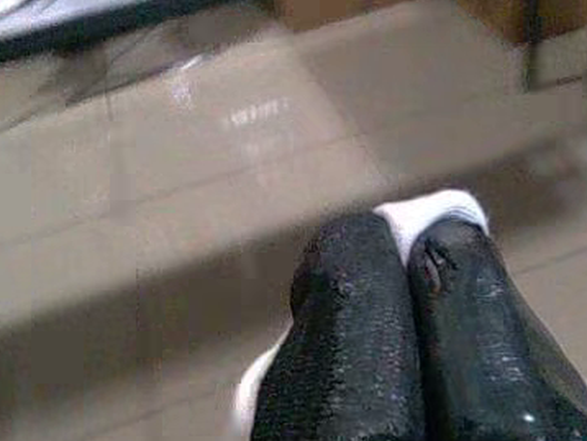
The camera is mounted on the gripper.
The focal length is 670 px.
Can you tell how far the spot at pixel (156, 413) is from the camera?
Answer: 104.7 cm
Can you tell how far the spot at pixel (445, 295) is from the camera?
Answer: 7.2 cm
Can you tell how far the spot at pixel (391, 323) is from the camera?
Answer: 6.8 cm
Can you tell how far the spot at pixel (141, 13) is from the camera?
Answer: 46.3 cm
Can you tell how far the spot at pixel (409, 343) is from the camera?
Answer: 6.7 cm
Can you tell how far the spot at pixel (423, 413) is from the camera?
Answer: 6.4 cm
